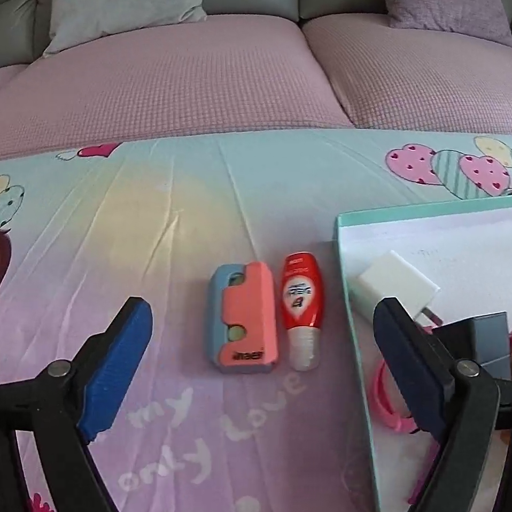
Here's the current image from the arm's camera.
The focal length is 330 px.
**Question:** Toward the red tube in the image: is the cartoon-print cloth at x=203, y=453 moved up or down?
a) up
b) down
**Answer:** a

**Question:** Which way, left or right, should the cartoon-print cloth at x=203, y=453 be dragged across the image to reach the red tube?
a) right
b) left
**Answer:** a

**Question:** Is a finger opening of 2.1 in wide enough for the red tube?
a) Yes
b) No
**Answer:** a

